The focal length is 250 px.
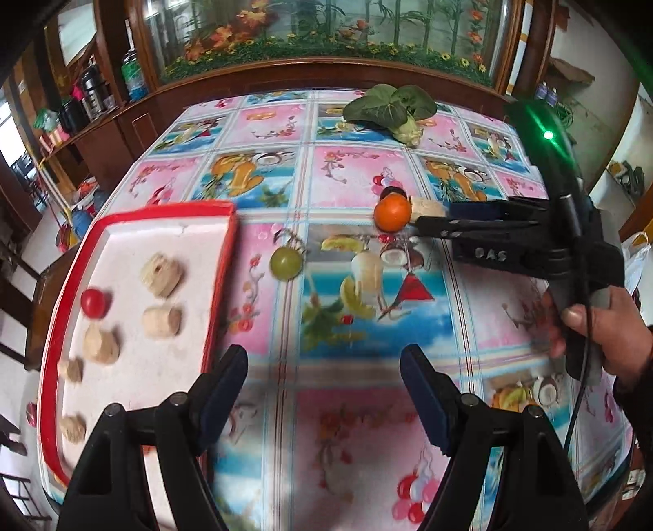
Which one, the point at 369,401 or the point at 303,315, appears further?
the point at 303,315

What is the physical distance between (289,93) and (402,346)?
48.1cm

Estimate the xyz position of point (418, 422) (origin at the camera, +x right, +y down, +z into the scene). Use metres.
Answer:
(0.066, 0.098, 0.145)

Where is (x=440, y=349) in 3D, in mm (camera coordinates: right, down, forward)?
(89, 52, 171)

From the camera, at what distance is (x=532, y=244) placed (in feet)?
0.326

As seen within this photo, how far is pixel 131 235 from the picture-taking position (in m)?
0.225

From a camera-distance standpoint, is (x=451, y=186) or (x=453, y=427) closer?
(x=453, y=427)

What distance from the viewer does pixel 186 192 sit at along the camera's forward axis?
10.31 inches

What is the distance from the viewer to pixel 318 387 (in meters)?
0.159

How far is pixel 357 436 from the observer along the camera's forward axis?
14.2 centimetres

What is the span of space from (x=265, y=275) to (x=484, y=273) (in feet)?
0.663

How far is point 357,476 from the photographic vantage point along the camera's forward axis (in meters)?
0.127

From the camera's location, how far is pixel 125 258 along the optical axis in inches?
8.23

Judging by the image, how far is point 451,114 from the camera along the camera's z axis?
362 millimetres

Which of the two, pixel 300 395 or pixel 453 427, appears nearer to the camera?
pixel 453 427

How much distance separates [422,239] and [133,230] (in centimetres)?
31.3

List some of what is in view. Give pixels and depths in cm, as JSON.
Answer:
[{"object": "table", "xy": [335, 409], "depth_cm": 15.2}, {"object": "orange", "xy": [392, 213], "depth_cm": 20.1}]

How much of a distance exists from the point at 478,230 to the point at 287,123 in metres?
0.339
